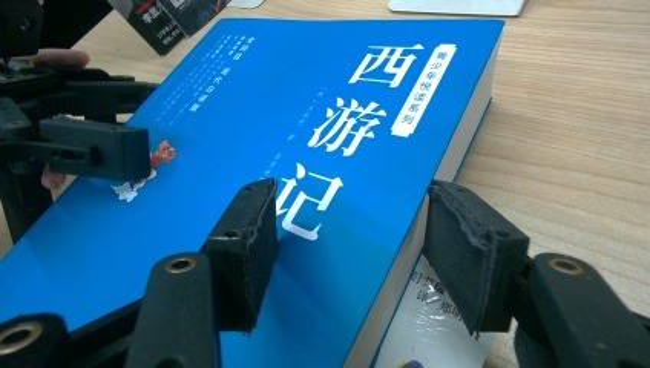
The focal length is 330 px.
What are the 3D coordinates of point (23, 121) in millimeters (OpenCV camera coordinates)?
(-124, -25, 137)

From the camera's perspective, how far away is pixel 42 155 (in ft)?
0.44

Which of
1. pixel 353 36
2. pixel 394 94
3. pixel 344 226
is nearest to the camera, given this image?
pixel 344 226

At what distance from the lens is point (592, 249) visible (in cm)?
11.3

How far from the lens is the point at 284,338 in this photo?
7.8 centimetres

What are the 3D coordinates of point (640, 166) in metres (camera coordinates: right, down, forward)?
(0.115, -0.006, 0.121)

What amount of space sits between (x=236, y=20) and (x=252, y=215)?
0.17 metres

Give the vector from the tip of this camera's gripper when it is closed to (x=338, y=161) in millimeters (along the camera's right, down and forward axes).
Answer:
(-4, -14, 2)

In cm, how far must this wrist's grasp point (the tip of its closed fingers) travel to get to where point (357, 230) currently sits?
1.6

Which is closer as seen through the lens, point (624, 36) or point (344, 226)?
point (344, 226)

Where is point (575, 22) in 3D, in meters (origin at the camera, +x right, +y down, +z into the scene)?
(0.124, -0.080, 0.163)

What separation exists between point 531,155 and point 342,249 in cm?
9.5

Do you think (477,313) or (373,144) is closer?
(477,313)

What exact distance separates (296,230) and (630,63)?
0.526 feet

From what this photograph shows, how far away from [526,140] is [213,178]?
0.426 ft

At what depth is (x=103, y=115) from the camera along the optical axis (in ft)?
0.67

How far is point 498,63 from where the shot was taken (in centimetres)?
16.8

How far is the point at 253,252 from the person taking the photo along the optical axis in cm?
6.8

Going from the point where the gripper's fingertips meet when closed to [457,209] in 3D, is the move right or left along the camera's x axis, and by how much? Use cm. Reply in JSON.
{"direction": "right", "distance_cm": 2.3}

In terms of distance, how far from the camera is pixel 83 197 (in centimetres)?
15.6

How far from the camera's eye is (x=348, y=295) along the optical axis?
3.36 inches

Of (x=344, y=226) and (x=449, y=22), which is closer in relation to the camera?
(x=344, y=226)

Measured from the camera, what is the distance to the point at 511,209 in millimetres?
130

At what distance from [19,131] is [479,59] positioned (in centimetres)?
17.7

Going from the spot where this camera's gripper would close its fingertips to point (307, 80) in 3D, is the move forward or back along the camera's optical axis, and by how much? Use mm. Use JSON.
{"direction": "forward", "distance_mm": 32}

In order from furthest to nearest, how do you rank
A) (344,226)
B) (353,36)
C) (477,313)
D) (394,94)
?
(353,36) > (394,94) > (344,226) > (477,313)
